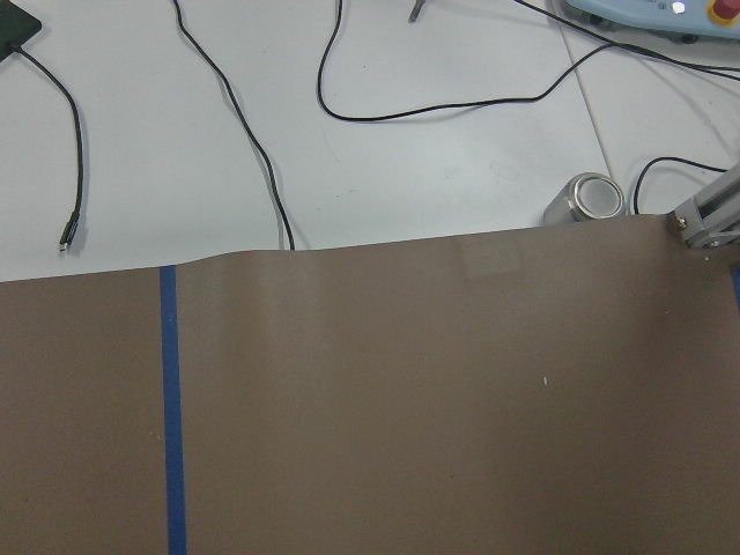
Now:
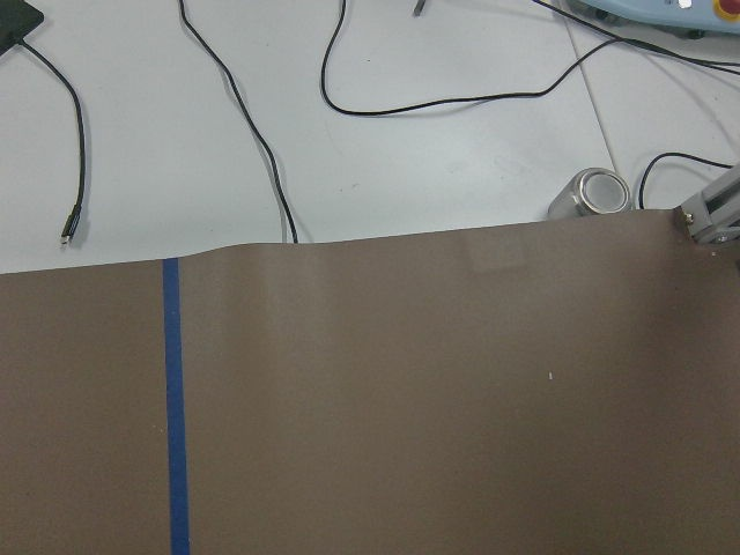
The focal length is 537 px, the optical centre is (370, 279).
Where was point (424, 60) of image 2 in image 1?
[420, 66]
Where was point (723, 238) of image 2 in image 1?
[716, 243]
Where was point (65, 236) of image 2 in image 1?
[63, 243]
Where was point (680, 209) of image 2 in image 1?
[673, 214]
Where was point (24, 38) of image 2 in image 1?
[22, 46]
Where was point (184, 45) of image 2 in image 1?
[181, 53]
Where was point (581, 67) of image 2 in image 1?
[576, 72]
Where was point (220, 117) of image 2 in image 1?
[217, 124]
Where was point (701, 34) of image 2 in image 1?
[694, 38]
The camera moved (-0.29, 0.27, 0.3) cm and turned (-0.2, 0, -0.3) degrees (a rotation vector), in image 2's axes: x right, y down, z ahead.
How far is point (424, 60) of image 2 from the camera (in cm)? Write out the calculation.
In image 1: (420, 66)
Lens distortion: small
Corrected for the turn = (420, 66) rotated by (0.2, 0, 0.3) degrees = (421, 64)
Shift in y = 64 - 60 = 4 px, too small to triangulate
Estimated depth ≈ 56.4 cm
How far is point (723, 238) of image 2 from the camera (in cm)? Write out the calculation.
In image 1: (716, 243)
Lens distortion: small
Corrected for the turn = (716, 243) rotated by (0.2, 0, 0.3) degrees = (716, 243)
Shift in x = 716 - 723 = -7 px, too small to triangulate
Estimated depth ≈ 38.0 cm
